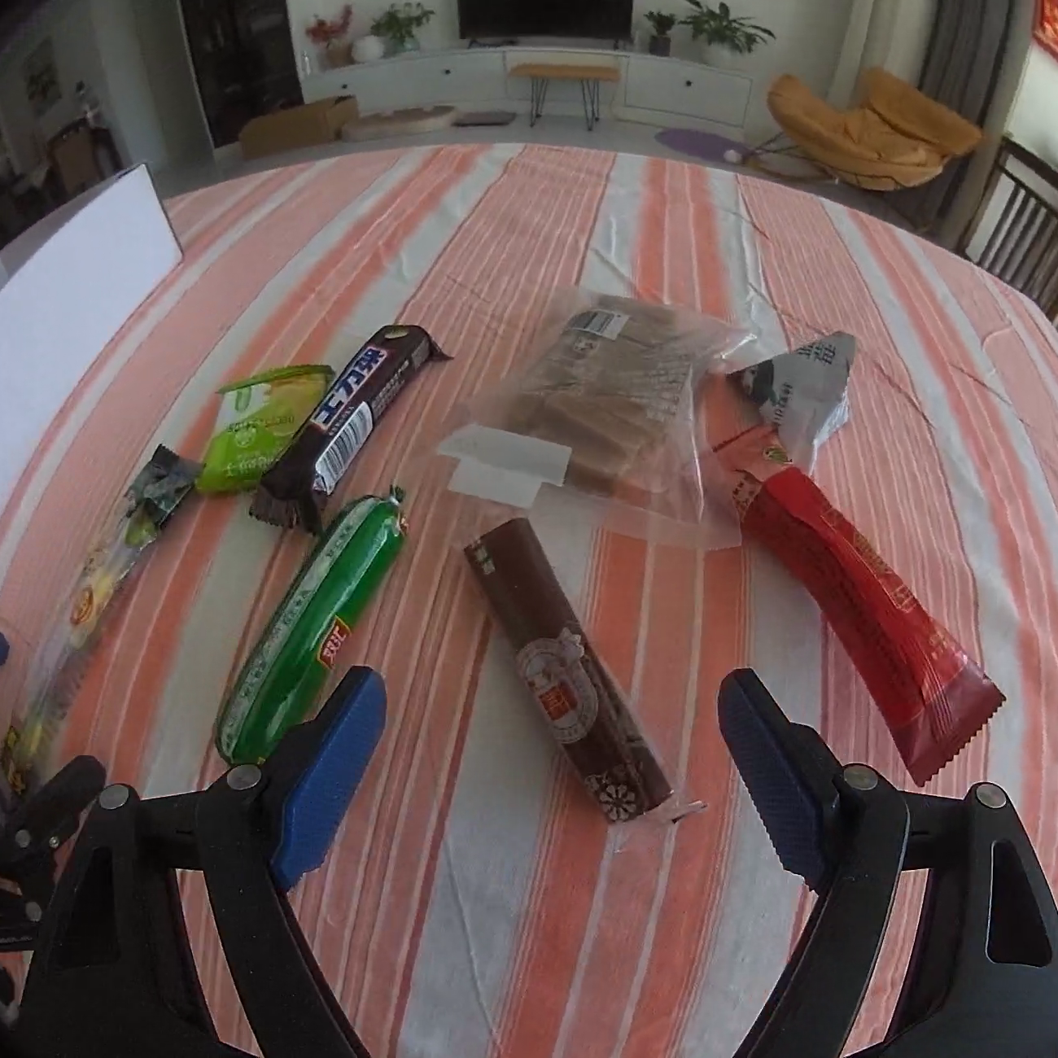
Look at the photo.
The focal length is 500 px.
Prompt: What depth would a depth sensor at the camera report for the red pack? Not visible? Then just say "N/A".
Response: 4.9 in.

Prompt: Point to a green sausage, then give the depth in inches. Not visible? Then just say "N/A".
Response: (313, 619), 5.0 in

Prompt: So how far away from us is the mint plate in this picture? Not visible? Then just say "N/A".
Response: N/A

